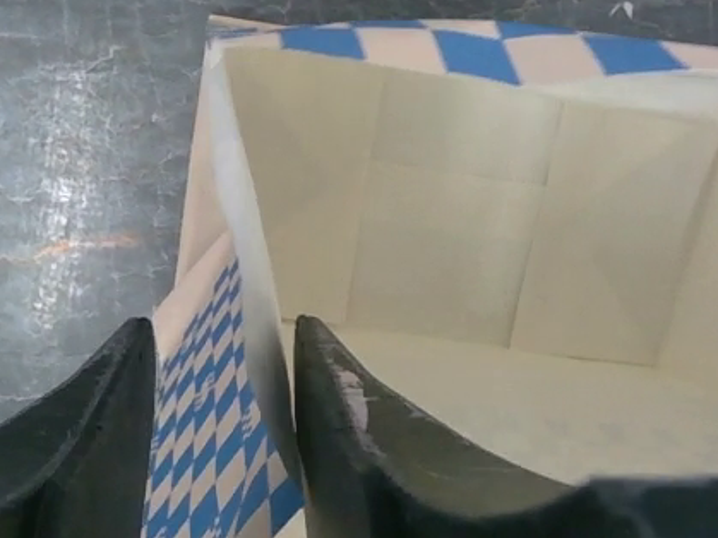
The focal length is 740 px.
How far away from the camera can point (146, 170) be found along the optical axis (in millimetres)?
367

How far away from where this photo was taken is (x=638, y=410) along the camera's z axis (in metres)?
0.39

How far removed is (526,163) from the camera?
40.0cm

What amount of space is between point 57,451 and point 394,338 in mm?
335

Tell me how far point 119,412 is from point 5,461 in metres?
0.03

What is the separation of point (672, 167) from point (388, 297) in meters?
0.16

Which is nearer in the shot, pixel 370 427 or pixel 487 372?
pixel 370 427

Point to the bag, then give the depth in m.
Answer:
(520,223), 0.409 m

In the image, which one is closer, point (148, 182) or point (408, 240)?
point (148, 182)

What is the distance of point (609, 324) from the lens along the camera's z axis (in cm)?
43.2

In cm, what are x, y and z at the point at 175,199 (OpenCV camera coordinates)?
(-9.5, -3.6, 37.4)

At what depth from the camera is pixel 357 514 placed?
82 mm

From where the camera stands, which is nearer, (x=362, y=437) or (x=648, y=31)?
(x=362, y=437)

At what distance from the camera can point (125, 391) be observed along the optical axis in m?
0.11

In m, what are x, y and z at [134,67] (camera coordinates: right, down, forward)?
(-0.112, -0.100, 0.353)

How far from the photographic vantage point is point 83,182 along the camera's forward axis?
14.24 inches

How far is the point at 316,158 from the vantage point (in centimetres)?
37.9

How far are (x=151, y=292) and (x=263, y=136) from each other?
10.2 centimetres
